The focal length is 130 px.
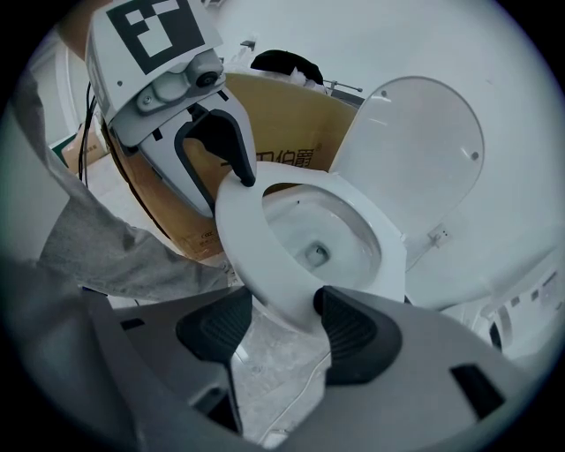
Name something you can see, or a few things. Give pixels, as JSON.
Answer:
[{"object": "lid", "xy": [415, 151]}]

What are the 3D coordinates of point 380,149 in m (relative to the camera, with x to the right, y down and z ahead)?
(0.270, -0.205, 0.300)

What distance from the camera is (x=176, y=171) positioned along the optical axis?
0.243 ft

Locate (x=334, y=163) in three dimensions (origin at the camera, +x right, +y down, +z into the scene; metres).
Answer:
(0.171, -0.204, 0.427)

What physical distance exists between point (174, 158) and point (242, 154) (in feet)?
0.234

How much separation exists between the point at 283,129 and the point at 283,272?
396mm

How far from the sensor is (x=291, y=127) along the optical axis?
0.354 metres

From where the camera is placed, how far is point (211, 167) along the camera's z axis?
30.8 cm

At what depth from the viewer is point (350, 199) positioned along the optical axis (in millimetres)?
372

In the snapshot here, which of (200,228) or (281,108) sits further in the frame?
(200,228)

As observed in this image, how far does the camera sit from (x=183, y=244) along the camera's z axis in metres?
0.443

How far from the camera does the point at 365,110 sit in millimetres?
283

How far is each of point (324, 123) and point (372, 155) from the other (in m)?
0.209

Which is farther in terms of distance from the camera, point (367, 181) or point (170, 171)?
point (367, 181)

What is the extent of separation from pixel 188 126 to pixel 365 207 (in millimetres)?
427

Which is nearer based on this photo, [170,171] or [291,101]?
[170,171]

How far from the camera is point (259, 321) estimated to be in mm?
444

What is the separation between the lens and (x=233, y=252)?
10.5 cm
